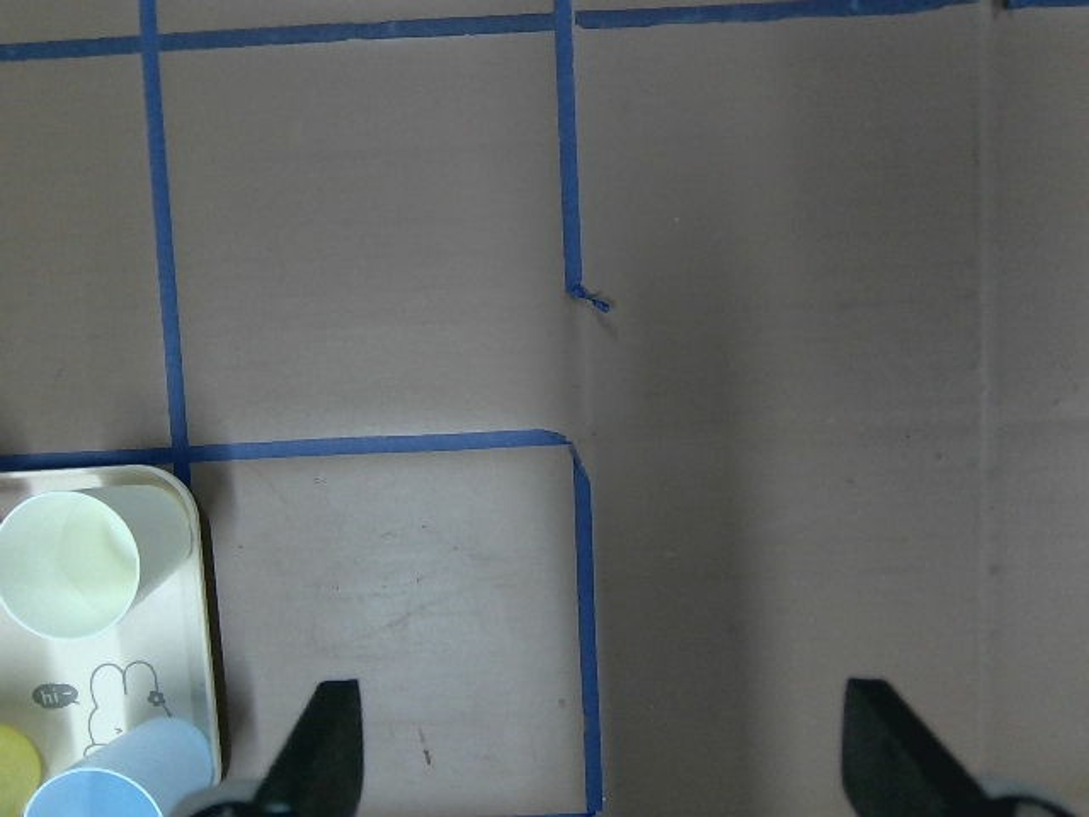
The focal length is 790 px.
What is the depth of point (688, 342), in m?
0.465
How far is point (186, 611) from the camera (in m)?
0.480
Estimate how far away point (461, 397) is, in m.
0.469
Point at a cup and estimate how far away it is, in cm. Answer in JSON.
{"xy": [85, 554], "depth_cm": 47.7}
